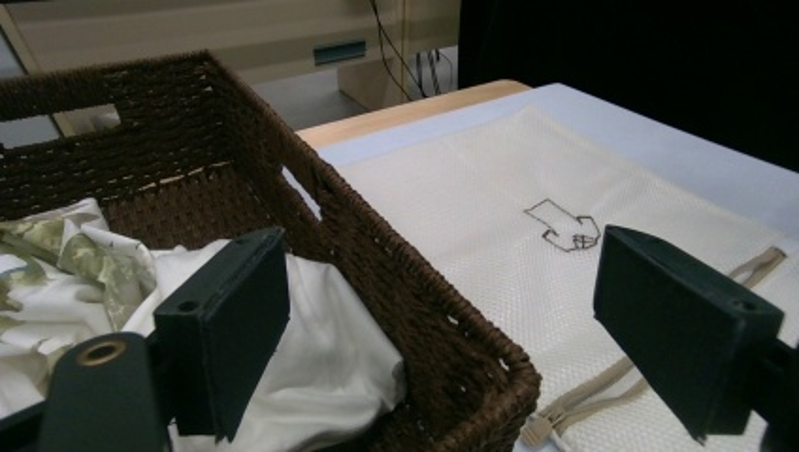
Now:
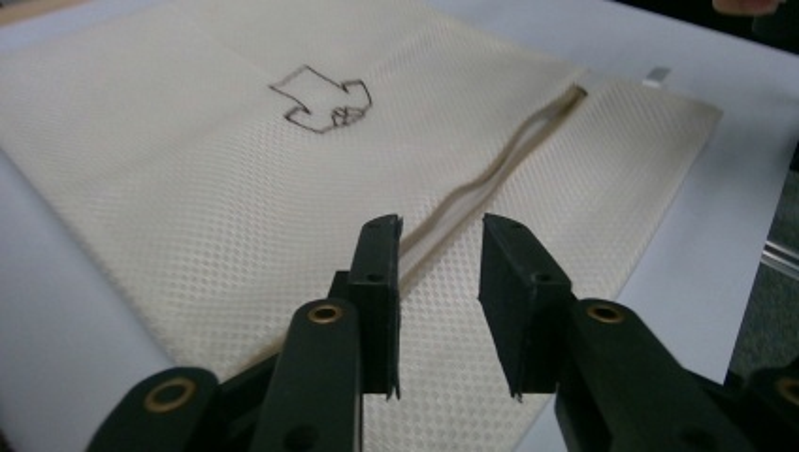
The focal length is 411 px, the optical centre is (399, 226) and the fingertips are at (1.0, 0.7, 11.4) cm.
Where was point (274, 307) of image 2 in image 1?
[564, 363]
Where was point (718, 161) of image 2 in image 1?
out of view
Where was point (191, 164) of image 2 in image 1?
[485, 259]
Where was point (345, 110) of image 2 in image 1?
[582, 237]
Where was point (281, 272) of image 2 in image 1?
[563, 342]
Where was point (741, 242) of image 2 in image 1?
out of view
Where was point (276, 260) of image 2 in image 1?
[557, 333]
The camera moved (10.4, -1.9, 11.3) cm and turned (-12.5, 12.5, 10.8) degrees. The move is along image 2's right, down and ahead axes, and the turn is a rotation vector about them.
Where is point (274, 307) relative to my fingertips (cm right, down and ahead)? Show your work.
Match in image 1: (564, 363)
Lens distortion: small
Corrected for the turn = (564, 363) rotated by (12.5, -12.5, -10.8) degrees = (475, 242)
Shift in x = 475 - 274 = 201 px
Pixels from centre = 475 - 399 = 76 px
Depth = (focal length × move right - pixels from centre × move ahead) / shift = (411 × 10.4 - 76 × 11.3) / 201 = (4274.4 - 858.8) / 201 = 3415.6 / 201 = 17.0 cm
Right of the camera = (x - centre x) × depth / focal length = (274 - 399) × 17.0 / 411 = -5.2 cm
Down from the camera = (y - centre y) × depth / focal length = (307 - 226) × 17.0 / 411 = 3.4 cm
From the fingertips = (right, down, depth) - fingertips = (-5.2, 3.4, 17.0) - (1.0, 0.7, 11.4) = (-6.2, 2.7, 5.6) cm
Between the fingers? no
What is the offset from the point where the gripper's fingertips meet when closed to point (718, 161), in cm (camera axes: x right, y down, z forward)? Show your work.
Match in image 1: out of view, so can't triangulate
Depth ≈ 23.7 cm
Right of the camera ≈ 18.6 cm
Down from the camera ≈ -3.8 cm
From the fingertips = (right, down, depth) - fingertips = (18.6, -3.8, 23.7) - (1.0, 0.7, 11.4) = (17.6, -4.5, 12.3) cm
Between the fingers? no
